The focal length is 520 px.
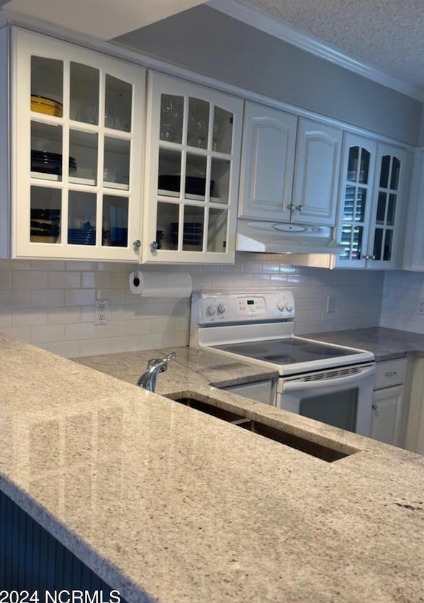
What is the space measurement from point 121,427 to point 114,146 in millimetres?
1234

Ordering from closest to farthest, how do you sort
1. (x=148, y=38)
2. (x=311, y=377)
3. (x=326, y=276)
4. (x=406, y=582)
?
1. (x=406, y=582)
2. (x=148, y=38)
3. (x=311, y=377)
4. (x=326, y=276)

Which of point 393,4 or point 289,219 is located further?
point 289,219

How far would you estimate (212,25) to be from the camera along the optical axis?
2207 millimetres

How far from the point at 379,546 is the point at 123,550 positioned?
0.36m

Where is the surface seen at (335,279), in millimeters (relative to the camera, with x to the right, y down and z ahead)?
(837, -151, 3526)

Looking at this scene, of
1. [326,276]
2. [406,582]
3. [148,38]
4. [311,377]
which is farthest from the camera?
[326,276]

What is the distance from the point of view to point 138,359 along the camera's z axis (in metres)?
2.41

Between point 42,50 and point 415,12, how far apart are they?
1544 mm

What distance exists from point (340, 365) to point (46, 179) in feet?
5.45

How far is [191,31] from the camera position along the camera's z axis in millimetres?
2139

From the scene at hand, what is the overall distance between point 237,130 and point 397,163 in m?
1.43

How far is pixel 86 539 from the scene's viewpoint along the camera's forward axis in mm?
708

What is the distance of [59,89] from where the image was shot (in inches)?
71.4

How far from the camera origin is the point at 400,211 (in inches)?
135

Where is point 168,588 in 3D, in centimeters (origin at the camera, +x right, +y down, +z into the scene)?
(-5, 34, 62)

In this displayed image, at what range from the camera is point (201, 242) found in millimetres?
2341

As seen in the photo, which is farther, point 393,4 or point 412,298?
point 412,298

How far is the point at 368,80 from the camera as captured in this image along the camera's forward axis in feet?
9.78

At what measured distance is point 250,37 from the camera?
92.3 inches

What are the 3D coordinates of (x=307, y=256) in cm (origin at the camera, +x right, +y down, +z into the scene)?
(53, -25, 290)

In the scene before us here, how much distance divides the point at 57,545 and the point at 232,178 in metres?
1.75

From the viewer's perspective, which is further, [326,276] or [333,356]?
[326,276]
